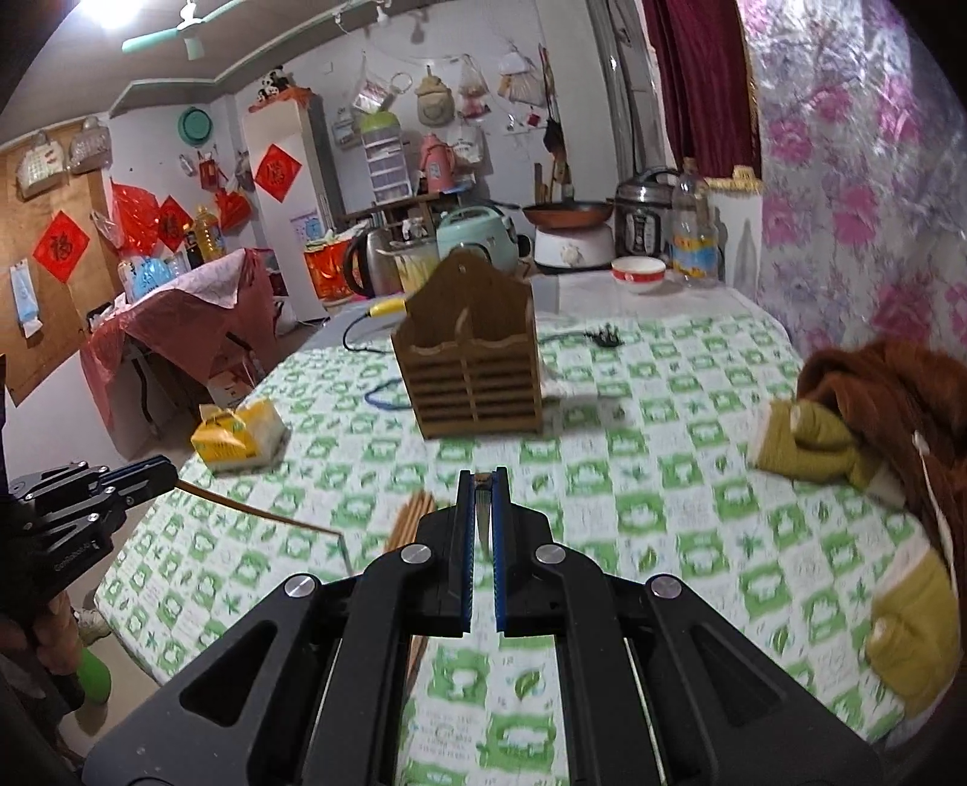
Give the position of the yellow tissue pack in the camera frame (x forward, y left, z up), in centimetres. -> (41.1, 32.2, -6.7)
